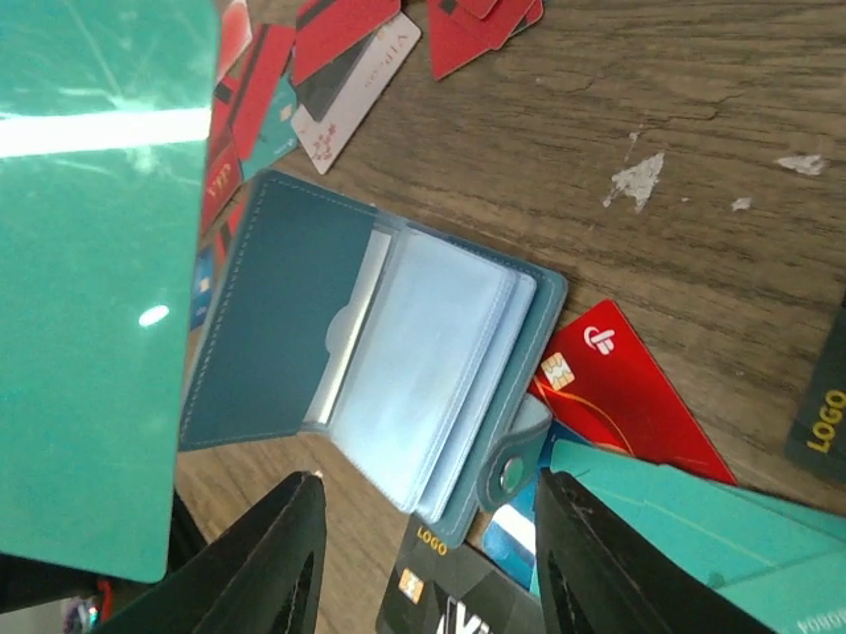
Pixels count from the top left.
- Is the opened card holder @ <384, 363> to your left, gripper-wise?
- yes
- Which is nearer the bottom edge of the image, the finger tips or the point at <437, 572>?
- the point at <437, 572>
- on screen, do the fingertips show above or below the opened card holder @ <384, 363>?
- below
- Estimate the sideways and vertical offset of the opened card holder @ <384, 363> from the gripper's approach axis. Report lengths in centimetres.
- 1.8 cm left, 3.3 cm down
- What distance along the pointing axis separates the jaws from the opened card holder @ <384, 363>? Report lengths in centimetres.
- 10.7 cm
